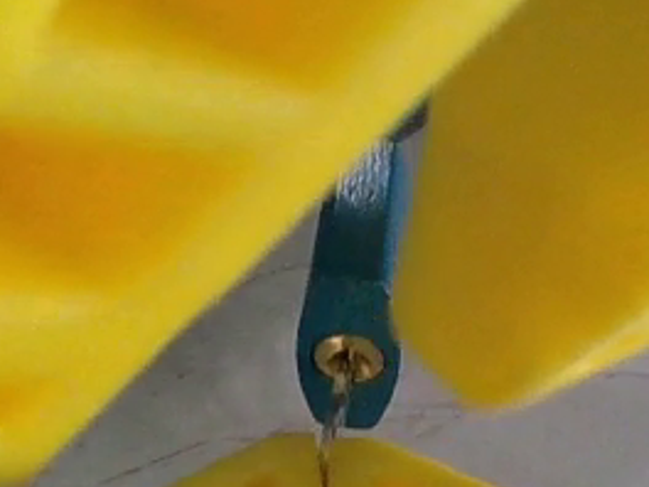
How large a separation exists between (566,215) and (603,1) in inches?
0.71

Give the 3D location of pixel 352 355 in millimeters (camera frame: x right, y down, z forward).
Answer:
(3, 11, 103)

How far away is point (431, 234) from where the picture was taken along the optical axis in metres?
0.091

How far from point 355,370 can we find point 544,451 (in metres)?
0.076

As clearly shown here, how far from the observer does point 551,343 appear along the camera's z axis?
0.083 meters

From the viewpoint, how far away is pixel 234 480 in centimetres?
8.4

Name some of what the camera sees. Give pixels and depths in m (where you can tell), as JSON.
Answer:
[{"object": "padlock", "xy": [355, 252], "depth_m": 0.109}, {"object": "key", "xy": [335, 419]}]

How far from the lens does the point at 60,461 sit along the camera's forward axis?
14.7 cm

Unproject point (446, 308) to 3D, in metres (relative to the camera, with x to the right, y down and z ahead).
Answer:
(0.011, 0.006, 0.090)

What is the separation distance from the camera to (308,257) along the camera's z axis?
176 millimetres

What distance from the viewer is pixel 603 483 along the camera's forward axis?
0.548ft

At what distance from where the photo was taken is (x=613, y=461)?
0.170 metres

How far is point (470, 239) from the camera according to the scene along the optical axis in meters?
0.088

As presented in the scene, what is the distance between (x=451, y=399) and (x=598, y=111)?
97mm
